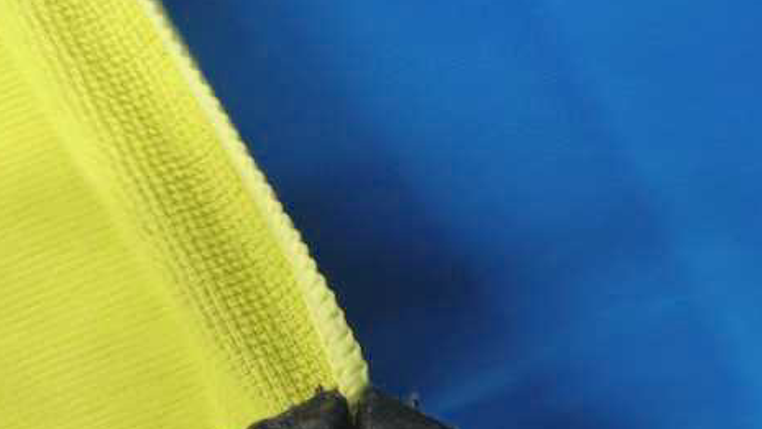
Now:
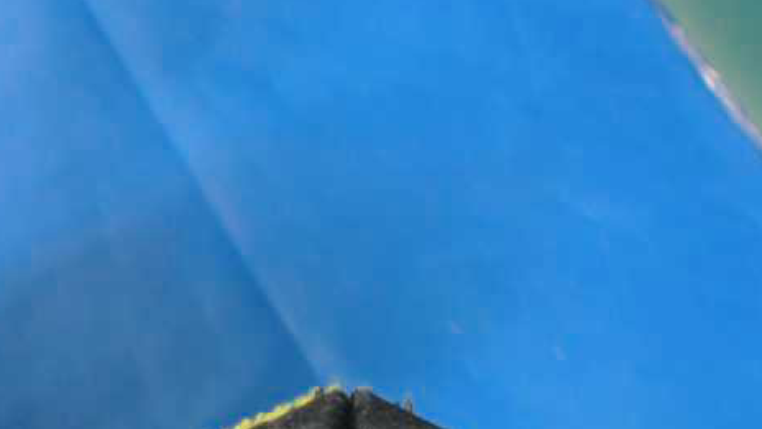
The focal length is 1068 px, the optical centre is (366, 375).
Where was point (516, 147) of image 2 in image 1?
out of view
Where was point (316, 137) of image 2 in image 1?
out of view
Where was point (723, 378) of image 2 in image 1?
out of view
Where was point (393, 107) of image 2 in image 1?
out of view
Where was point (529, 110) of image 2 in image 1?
out of view
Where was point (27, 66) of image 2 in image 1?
out of view
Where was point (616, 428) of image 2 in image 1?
out of view
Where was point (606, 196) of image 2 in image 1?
out of view
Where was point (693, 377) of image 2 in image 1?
out of view
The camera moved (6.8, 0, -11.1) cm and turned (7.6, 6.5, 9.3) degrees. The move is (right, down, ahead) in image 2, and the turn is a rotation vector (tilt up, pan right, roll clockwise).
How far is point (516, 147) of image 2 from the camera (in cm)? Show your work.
Same point in image 1: out of view, so can't triangulate
Depth by eye ≈ 36.4 cm
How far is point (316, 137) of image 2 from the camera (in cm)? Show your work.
Same point in image 1: out of view, so can't triangulate
Depth by eye ≈ 36.3 cm
